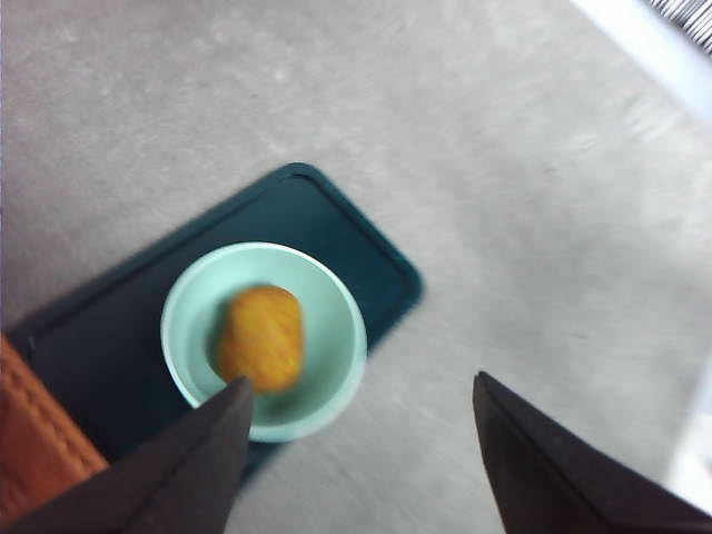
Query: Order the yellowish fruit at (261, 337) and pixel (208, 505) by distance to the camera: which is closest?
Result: Going with pixel (208, 505).
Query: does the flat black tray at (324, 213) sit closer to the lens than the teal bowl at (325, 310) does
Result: No.
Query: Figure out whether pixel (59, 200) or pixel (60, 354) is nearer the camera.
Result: It's pixel (60, 354).
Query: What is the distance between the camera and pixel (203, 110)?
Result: It's 0.441 m away.
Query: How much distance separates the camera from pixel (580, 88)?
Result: 0.676 m.
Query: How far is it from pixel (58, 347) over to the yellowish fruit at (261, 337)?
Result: Around 0.124 m, point to point.
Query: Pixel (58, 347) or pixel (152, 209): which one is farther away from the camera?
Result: Probably pixel (152, 209).
